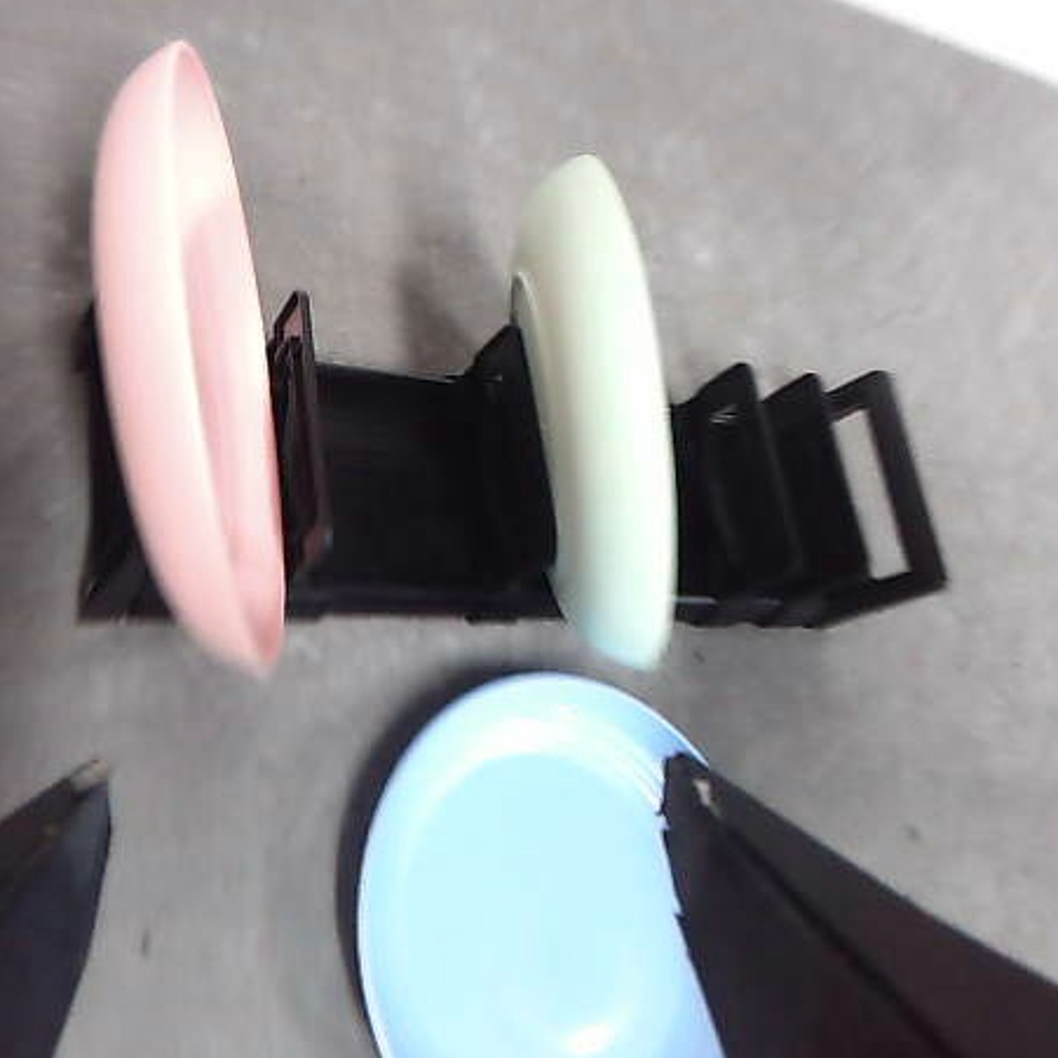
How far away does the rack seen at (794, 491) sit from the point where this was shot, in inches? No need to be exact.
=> 21 in
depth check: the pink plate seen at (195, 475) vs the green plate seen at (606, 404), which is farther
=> the green plate
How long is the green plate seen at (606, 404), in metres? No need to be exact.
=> 0.18 m
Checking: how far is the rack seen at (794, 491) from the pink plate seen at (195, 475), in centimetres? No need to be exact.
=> 37 cm
